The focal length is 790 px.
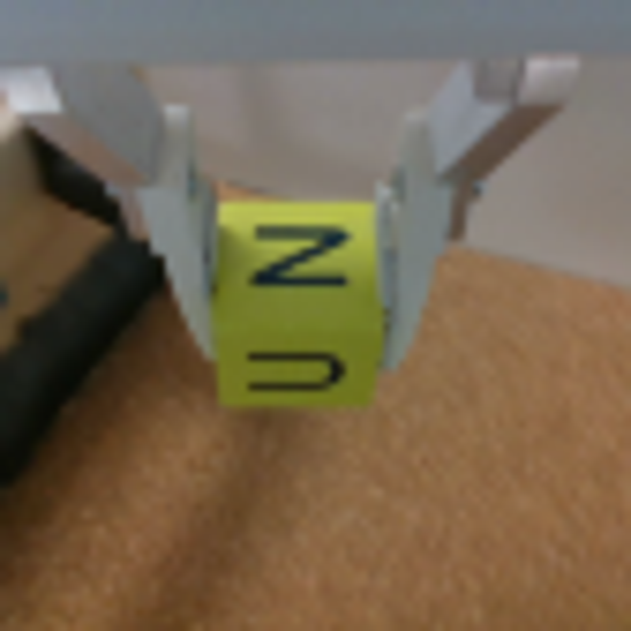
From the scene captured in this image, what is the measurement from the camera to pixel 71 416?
443 millimetres

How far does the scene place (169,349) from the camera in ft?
1.531

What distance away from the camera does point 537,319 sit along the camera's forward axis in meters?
0.471

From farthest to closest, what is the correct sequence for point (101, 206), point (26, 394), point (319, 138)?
point (319, 138)
point (26, 394)
point (101, 206)

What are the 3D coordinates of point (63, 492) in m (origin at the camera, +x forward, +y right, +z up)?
(0.416, -0.135, -0.092)

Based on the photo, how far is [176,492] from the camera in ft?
1.353

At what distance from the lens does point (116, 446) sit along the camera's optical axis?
0.430 meters

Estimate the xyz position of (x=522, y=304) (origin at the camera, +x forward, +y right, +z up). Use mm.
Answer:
(478, 120, 8)

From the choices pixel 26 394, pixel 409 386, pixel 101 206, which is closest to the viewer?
pixel 101 206

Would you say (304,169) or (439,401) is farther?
(304,169)

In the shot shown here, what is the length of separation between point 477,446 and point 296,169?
21.8 centimetres

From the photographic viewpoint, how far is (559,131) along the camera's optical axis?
0.436m

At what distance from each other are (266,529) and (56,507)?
4.36 inches

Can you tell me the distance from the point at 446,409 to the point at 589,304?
11.7 centimetres

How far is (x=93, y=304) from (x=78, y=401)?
0.223 ft

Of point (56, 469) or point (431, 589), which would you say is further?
point (56, 469)

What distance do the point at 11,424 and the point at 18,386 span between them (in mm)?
19

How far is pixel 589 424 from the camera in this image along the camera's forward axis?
42.7cm

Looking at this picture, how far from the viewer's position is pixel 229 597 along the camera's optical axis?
375mm

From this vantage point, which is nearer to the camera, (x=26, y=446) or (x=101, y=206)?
(x=101, y=206)

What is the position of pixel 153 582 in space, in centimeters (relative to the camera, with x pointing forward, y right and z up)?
(38.2, -8.1, -12.8)

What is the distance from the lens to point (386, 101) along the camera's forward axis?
0.464 metres

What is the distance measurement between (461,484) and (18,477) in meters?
0.232
